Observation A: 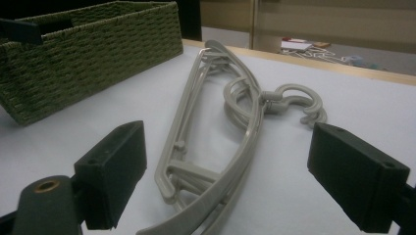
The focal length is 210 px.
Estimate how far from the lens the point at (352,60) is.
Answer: 184.4 centimetres
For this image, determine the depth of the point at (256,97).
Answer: 31.7 centimetres
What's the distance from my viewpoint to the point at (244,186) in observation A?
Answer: 21.6 centimetres
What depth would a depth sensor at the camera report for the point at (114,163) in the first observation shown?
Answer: 7.1 centimetres
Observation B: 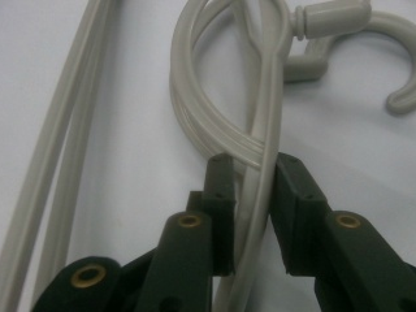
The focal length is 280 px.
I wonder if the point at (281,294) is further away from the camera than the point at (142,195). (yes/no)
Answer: no
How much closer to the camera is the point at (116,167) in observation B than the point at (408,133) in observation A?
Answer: 10.4 centimetres
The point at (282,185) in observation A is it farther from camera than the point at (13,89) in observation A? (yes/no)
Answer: no
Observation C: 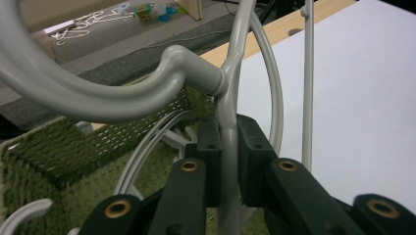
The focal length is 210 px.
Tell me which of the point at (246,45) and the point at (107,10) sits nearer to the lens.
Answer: the point at (246,45)
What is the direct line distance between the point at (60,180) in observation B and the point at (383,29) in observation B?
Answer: 18.0 centimetres
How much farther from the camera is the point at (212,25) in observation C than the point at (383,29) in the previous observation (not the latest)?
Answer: 151.8 centimetres
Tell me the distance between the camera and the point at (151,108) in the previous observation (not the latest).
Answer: 15.6 centimetres
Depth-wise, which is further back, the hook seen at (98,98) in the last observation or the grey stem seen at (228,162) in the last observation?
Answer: the grey stem
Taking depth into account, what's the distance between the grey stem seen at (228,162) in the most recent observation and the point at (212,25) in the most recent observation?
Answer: 172.7 centimetres
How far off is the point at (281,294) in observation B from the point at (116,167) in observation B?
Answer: 9.8 centimetres
